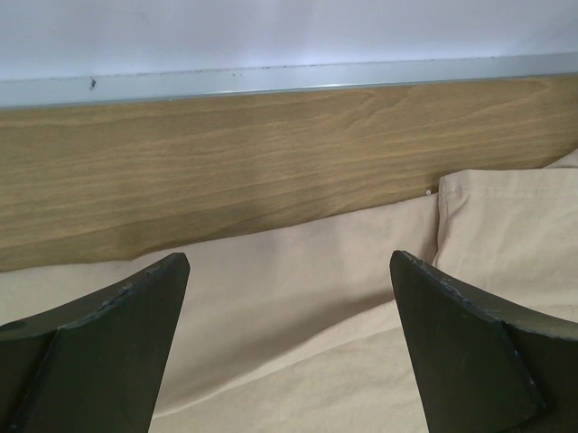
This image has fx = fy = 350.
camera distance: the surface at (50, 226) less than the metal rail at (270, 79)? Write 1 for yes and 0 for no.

1

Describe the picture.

Two black gripper fingers reach over a wrinkled beige cloth on a brown wood-grain surface, with a pale strip along the far edge.

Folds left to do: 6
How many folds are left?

6 folds

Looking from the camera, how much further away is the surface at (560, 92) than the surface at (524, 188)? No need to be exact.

5 centimetres.

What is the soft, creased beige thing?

A piece of cloth

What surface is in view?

It is a brown wood-grain surface partly covered by fabric.

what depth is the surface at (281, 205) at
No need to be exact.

27 centimetres.

